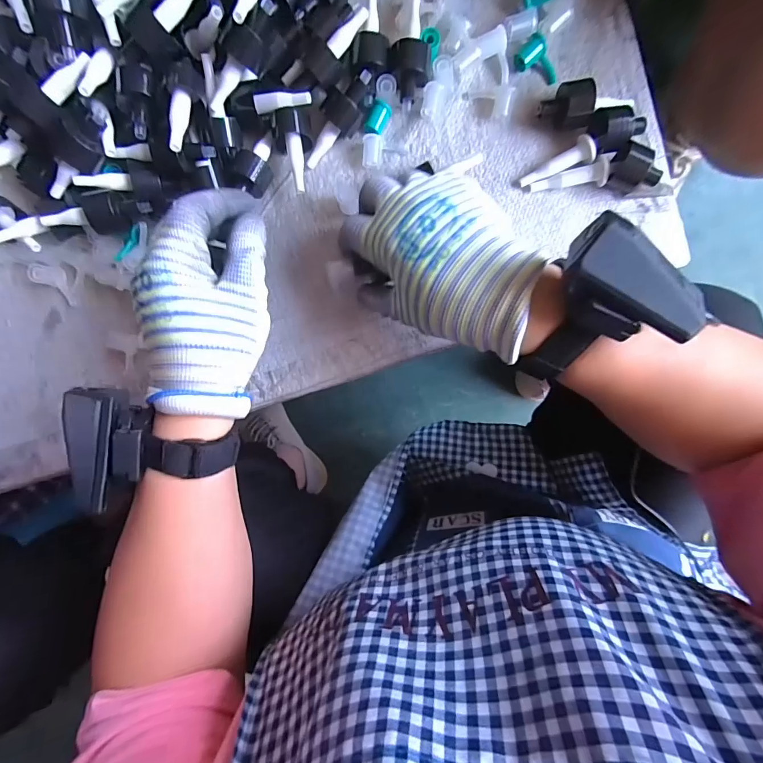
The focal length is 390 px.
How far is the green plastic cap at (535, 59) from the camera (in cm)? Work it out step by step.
Edge pixels: (535, 32), (551, 84)
Physical size ≈ 4.3 cm
Apparent size = √((551 − 535)² + (84 − 32)²) = 54 px
Depth = focal length × physical size / apparent size = 390 × 4.3 / 54 = 31.1 cm
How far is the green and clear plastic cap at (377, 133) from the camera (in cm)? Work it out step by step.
Edge pixels: (382, 100), (366, 167)
Physical size ≈ 5.5 cm
Apparent size = √((382 − 366)² + (167 − 100)²) = 69 px
Depth = focal length × physical size / apparent size = 390 × 5.5 / 69 = 31.1 cm
